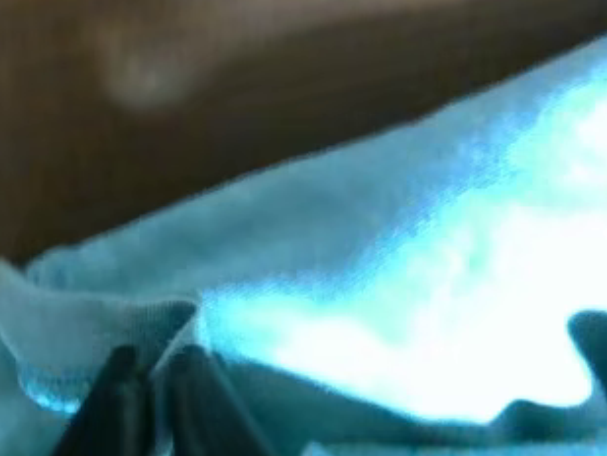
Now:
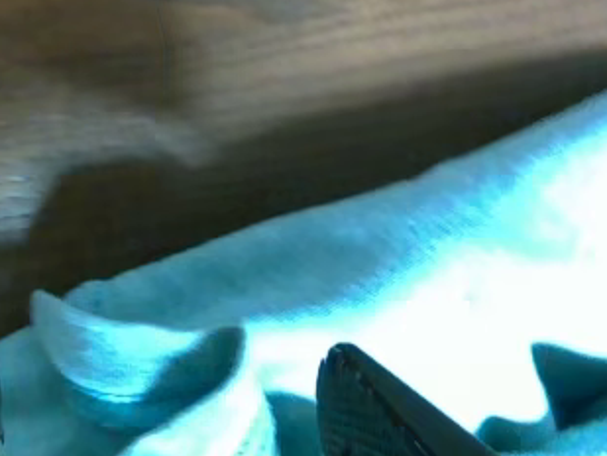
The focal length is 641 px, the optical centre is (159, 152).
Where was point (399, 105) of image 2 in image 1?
[410, 34]
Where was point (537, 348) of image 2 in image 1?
[586, 317]
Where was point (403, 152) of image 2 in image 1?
[419, 89]
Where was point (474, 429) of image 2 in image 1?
[502, 405]
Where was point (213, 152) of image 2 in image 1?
[191, 100]
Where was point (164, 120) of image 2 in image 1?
[132, 68]
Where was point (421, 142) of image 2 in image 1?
[440, 76]
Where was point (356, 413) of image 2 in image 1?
on the gripper
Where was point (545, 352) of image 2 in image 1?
[598, 315]
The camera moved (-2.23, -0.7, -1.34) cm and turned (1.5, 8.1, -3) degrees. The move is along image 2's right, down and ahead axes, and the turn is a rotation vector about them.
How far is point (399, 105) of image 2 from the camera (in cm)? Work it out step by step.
In image 1: (410, 34)
Lens distortion: small
Without the rotation = (410, 34) rotated by (-1.5, -8.1, 3) degrees = (315, 66)
Parallax in x = 315 - 399 = -84 px
Pixels from centre = 315 - 159 = 156 px
Depth = (focal length * move right - pixels from centre * move ahead) / parallax = (641 * (-2.23) - 156 * (-1.34)) / (-84) = (-1429.43 - (-209.04)) / (-84) = -1220.39 / (-84) = 14.5 cm
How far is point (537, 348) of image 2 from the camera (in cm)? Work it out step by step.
In image 1: (586, 317)
Lens distortion: small
Without the rotation = (586, 317) rotated by (-1.5, -8.1, 3) degrees = (460, 340)
Parallax in x = 460 - 537 = -77 px
Pixels from centre = 460 - 159 = 301 px
Depth = (focal length * move right - pixels from centre * move ahead) / parallax = (641 * (-2.23) - 301 * (-1.34)) / (-77) = (-1429.43 - (-403.34)) / (-77) = -1026.09 / (-77) = 13.3 cm
